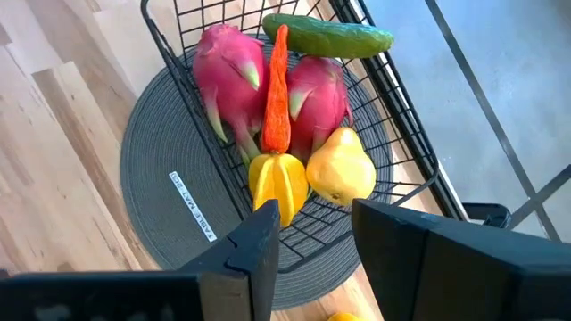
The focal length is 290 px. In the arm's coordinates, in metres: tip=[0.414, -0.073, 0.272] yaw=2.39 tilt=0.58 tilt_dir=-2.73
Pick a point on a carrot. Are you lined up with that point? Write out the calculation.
Carrot: pixel (277, 89)
Spot straight below the gripper: (243, 209)
Error right in the picture ≈ 0.023 m
Error up in the picture ≈ 0.131 m
Picture right, in the arm's axes = (cos(yaw), sin(yaw)) = (cos(2.39), sin(2.39)) = (-0.731, 0.683)
Picture up, in the arm's axes = (-sin(yaw), cos(yaw)) = (-0.683, -0.731)
Move = error right × picture right + error up × picture up = 0.023 × (-0.731, 0.683) + 0.131 × (-0.683, -0.731) = (-0.106, -0.080) m
Target = tip + move = (0.414, -0.073) + (-0.106, -0.080) = (0.308, -0.153) m
Distance to move = √((-0.106)² + (-0.080)²) = 0.133 m
Lined up (within 0.02 m)? 0.133 ≥ 0.02, so no
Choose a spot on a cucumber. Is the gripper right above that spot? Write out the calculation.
Cucumber: pixel (329, 36)
Spot straight below the gripper: (243, 209)
Error right in the picture ≈ 0.083 m
Error up in the picture ≈ 0.200 m
Picture right, in the arm's axes = (cos(yaw), sin(yaw)) = (cos(2.39), sin(2.39)) = (-0.731, 0.683)
Picture up, in the arm's axes = (-sin(yaw), cos(yaw)) = (-0.683, -0.731)
Move = error right × picture right + error up × picture up = 0.083 × (-0.731, 0.683) + 0.200 × (-0.683, -0.731) = (-0.197, -0.090) m
Target = tip + move = (0.414, -0.073) + (-0.197, -0.090) = (0.217, -0.163) m
Distance to move = √((-0.197)² + (-0.090)²) = 0.217 m
Lined up (within 0.02 m)? 0.217 ≥ 0.02, so no
